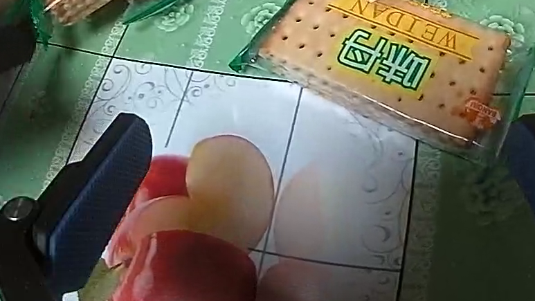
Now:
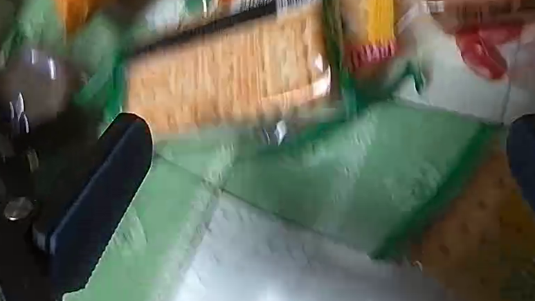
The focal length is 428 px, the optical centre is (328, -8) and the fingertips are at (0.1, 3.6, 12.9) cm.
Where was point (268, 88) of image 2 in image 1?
out of view
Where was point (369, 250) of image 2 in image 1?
[227, 63]
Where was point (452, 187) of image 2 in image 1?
[289, 2]
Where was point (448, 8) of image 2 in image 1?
out of view
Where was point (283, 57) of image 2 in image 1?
out of view
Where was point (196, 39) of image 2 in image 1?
out of view
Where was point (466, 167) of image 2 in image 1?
out of view
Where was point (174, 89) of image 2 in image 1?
out of view
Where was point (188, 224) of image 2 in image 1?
[87, 89]
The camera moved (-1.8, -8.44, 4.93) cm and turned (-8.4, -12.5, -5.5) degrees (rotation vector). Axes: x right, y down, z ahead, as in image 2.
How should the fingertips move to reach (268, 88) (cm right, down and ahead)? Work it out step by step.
In image 1: out of view, so can't triangulate
Depth ≈ 13.1 cm
Right of the camera = (x − centre x) × depth / focal length = (268 − 328) × 13.1 / 428 = -1.8 cm
Down from the camera = (y − centre y) × depth / focal length = (88 − (-8)) × 13.1 / 428 = 2.9 cm
From the fingertips = (right, down, depth) − fingertips = (-1.8, 2.9, 13.1) − (0.1, 3.6, 12.9) = (-1.9, -0.7, 0.2) cm
Between the fingers? maybe
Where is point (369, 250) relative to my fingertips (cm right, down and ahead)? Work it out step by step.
In image 1: (227, 63)
Lens distortion: too large to triangulate
Depth ≈ 12.9 cm
Right of the camera ≈ 1.4 cm
Down from the camera ≈ 9.0 cm
From the fingertips = (right, down, depth) − fingertips = (1.4, 9.0, 12.9) − (0.1, 3.6, 12.9) = (1.3, 5.4, 0.0) cm
Between the fingers? no
